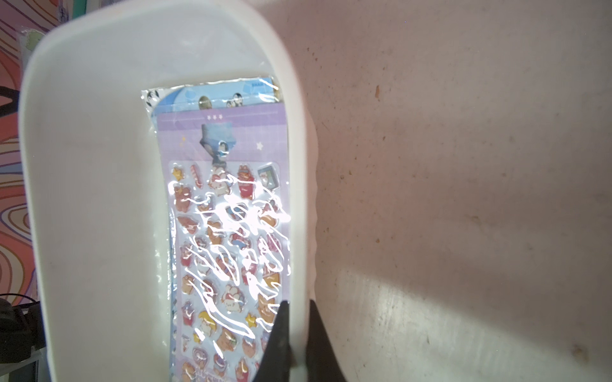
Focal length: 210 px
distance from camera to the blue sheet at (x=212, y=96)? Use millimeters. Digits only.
125

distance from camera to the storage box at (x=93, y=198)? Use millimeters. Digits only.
141

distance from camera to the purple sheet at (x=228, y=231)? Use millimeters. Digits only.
138

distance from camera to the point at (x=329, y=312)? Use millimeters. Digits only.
154

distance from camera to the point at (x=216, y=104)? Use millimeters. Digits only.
125

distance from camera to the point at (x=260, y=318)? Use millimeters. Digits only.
139

